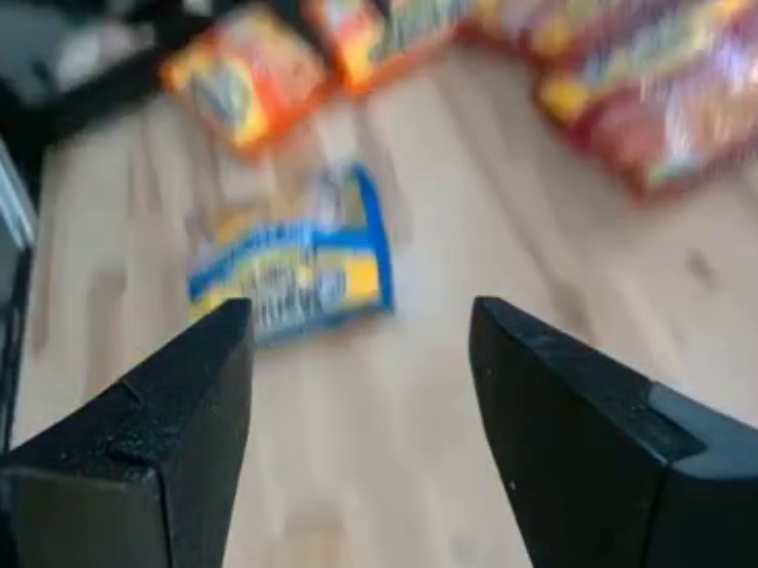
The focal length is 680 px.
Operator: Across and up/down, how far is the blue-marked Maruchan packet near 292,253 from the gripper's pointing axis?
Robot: left: 1.0 inches / down: 4.3 inches
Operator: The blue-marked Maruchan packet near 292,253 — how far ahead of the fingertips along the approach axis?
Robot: 11.2 inches
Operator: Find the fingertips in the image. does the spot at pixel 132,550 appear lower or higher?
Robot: lower
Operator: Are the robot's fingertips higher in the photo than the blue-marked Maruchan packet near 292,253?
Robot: no
